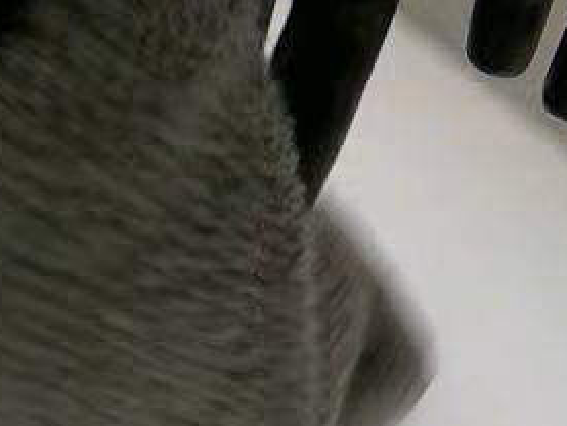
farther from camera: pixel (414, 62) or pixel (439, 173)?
pixel (414, 62)
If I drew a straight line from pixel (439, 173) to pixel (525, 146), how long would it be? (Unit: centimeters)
14.8
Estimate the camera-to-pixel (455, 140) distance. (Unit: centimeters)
50.9
